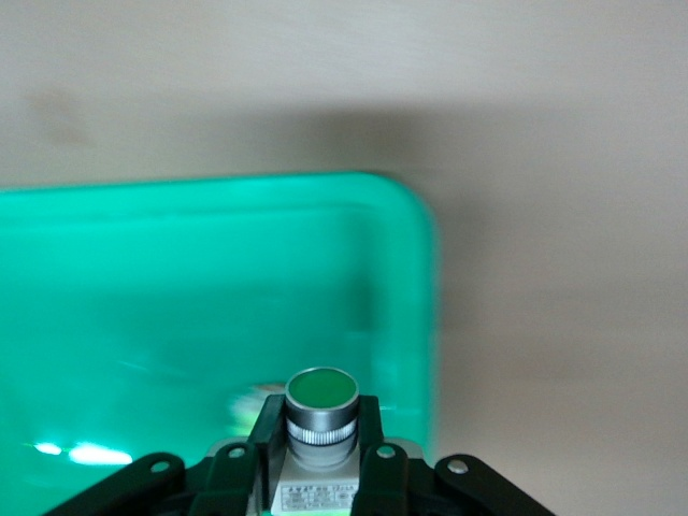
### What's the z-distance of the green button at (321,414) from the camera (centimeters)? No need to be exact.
13 centimeters

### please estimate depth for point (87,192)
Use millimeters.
221 millimeters

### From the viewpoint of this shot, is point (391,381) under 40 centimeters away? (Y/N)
Y

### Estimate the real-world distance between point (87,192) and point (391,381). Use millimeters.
207 millimeters

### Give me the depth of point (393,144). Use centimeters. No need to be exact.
22 centimeters

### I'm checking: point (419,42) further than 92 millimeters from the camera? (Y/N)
Y

